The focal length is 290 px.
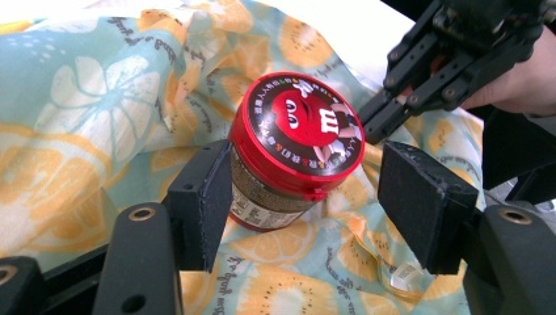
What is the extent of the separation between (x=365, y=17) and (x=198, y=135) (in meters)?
0.295

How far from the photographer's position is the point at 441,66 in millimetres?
216

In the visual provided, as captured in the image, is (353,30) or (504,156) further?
(504,156)

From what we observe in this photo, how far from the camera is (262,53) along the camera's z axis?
22.6 centimetres

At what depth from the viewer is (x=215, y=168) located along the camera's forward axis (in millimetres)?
86

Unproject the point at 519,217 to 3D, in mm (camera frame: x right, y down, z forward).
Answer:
(57, 14, 66)

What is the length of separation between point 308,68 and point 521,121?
0.317m

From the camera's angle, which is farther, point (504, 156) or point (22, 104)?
point (504, 156)

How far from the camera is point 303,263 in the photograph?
0.499 ft

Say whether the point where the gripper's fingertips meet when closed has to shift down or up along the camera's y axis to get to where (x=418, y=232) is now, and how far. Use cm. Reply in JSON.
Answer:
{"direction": "down", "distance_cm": 2.0}

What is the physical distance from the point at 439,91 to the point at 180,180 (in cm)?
19.1

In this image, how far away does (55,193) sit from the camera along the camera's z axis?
9.8 centimetres

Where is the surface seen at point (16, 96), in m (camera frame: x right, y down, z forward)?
(-0.087, -0.020, 0.094)

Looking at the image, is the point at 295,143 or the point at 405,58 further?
the point at 405,58

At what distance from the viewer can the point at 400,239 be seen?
0.588 ft

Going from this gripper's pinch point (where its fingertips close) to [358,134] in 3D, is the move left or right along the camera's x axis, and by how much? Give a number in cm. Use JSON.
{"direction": "right", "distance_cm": 3.1}

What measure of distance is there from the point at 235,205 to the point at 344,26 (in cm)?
27.1

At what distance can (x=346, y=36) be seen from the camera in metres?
0.327

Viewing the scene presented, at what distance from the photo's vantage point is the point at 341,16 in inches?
13.58

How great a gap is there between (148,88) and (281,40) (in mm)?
137

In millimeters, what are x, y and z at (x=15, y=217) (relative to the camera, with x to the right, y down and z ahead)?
(-87, 20, 94)

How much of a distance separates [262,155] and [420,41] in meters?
0.173

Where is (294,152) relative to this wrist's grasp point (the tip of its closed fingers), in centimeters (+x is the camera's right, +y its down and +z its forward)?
(-0.3, -0.4, 1.1)

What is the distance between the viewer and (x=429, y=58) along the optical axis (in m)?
0.215

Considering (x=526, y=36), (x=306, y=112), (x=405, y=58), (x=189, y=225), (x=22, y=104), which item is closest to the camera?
(x=189, y=225)

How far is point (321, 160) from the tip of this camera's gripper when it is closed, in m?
0.017

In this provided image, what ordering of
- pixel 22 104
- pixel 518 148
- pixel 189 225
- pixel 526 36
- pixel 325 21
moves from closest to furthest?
pixel 189 225, pixel 22 104, pixel 526 36, pixel 325 21, pixel 518 148
